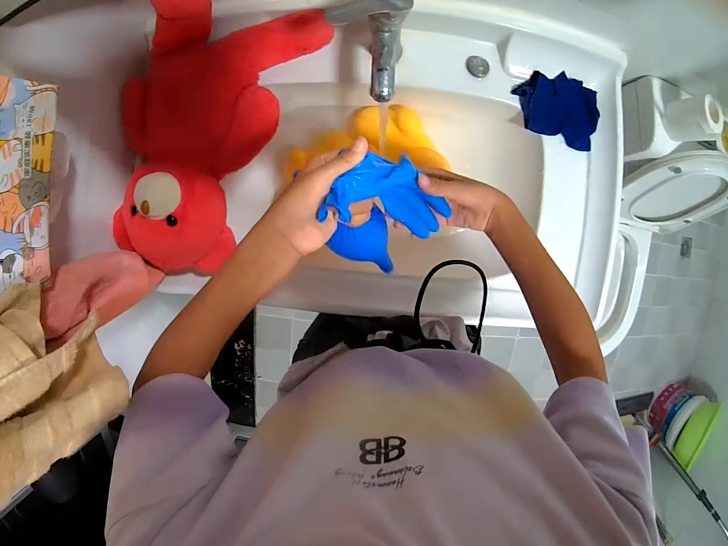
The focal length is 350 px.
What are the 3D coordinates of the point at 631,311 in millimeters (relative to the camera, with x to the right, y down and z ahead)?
(838, 138, 866)

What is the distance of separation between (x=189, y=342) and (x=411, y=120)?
0.461 metres

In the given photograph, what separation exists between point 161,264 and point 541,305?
48.6cm

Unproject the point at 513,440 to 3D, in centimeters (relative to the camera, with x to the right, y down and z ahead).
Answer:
(11.0, 12.2, 21.9)

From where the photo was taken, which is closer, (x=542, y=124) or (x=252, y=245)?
(x=252, y=245)

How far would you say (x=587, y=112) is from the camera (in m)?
0.446

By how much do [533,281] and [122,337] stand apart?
0.652 meters

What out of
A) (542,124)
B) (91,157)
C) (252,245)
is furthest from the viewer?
(542,124)

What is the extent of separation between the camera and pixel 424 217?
14.79 inches

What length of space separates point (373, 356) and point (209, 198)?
30.1 centimetres

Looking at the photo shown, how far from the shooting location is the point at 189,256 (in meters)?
0.458

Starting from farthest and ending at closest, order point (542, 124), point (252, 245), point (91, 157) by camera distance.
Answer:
point (542, 124) → point (91, 157) → point (252, 245)

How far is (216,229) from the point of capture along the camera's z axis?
473 millimetres

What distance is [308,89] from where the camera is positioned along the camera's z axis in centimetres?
55.1

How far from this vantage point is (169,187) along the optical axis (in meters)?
0.406

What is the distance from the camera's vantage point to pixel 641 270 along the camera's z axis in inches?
33.15

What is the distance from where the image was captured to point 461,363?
32.9cm

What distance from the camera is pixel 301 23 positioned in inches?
15.49

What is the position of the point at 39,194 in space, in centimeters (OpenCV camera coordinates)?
(-29.9, -6.7, 21.8)

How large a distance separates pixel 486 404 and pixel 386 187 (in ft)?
0.662

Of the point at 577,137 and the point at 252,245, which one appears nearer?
the point at 252,245

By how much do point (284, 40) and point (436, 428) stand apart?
1.580 feet
